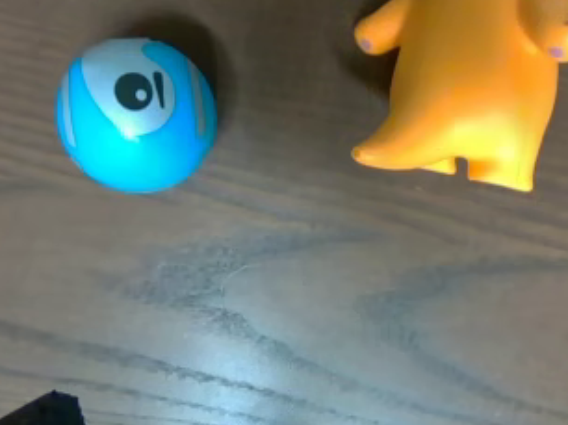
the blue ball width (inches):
2
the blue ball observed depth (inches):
8
